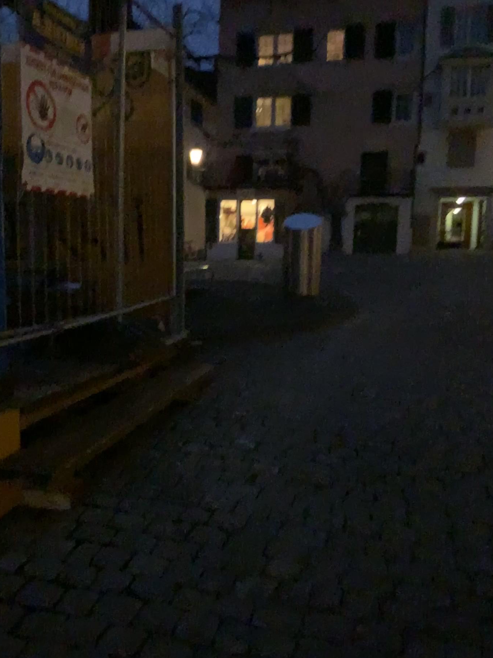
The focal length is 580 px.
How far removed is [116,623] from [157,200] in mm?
2904

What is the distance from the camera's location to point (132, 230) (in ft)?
12.0

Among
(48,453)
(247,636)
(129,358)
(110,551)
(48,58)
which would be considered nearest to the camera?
(247,636)

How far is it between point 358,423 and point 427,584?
1561 mm

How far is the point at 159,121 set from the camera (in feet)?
13.2

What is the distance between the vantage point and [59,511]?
8.10 ft

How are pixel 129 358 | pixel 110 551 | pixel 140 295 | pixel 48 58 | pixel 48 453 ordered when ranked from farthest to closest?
pixel 140 295
pixel 129 358
pixel 48 58
pixel 48 453
pixel 110 551

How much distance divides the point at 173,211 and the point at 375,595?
10.2 ft

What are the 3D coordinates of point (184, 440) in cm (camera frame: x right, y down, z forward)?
(-35, 62, 328)

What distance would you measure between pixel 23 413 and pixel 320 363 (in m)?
2.76

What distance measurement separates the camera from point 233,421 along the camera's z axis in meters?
3.60

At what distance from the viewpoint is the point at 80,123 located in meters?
2.92

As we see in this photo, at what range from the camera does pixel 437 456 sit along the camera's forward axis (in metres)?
3.21

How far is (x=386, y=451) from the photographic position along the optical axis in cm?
326

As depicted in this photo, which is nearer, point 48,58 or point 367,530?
point 367,530

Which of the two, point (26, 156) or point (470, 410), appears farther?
point (470, 410)

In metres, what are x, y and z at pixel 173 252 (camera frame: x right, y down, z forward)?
(-0.56, -0.59, 4.48)

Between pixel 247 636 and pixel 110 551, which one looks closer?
pixel 247 636

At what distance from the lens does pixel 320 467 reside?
3025 millimetres

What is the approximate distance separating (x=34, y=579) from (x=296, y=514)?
3.57 feet

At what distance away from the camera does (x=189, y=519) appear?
97.2 inches

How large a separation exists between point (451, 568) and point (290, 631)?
2.40ft

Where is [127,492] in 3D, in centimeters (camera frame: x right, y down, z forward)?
(-54, 74, 266)
